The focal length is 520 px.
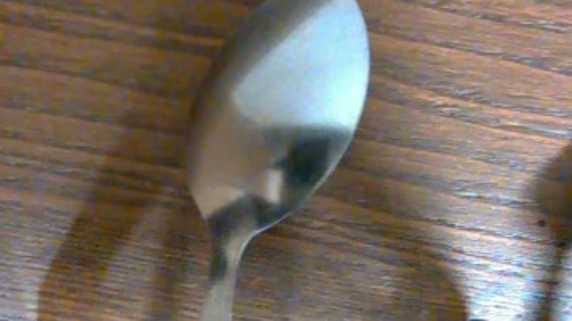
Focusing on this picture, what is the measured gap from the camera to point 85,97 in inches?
3.52

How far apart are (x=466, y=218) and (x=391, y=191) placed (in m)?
0.015

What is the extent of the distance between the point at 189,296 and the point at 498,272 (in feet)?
0.189

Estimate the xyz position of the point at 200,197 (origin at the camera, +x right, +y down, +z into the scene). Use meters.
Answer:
(-0.015, 0.007, 0.089)

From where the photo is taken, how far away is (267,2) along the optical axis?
0.087 m

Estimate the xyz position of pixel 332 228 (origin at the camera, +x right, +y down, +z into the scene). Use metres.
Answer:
(0.008, 0.012, 0.095)

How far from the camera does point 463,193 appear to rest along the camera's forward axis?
9.5 cm

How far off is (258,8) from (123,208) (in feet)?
0.142

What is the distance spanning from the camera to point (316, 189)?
0.308 ft

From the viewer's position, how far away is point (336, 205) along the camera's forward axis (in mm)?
95

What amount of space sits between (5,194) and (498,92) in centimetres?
9.0

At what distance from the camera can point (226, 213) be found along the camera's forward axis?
87mm

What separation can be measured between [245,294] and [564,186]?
0.200ft

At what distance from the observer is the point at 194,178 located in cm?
8.9

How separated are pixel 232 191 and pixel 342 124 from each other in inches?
0.83

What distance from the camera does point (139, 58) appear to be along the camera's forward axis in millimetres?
89

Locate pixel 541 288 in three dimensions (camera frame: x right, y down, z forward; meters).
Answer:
(0.047, 0.024, 0.099)

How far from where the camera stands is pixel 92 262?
9.5cm
